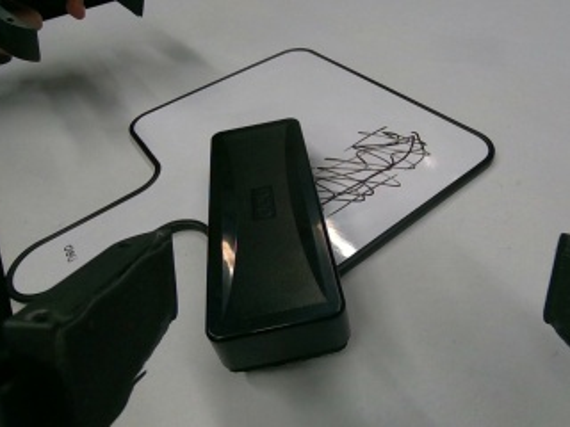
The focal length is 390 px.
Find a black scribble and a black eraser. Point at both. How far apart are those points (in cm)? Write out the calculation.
Black scribble: pixel (390, 152), depth ≈ 23.1 cm
Black eraser: pixel (276, 322), depth ≈ 13.1 cm
Offset in the image plane ≈ 9.3 cm
Depth offset = 23.1 - 13.1 = 10.0 cm
Distance = √(offset in the image plane² + depth offset²) = √(9.3² + 10.0²) = 13.7 cm
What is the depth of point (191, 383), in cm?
15.2
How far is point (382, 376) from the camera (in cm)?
14.6
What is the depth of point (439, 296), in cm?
16.6
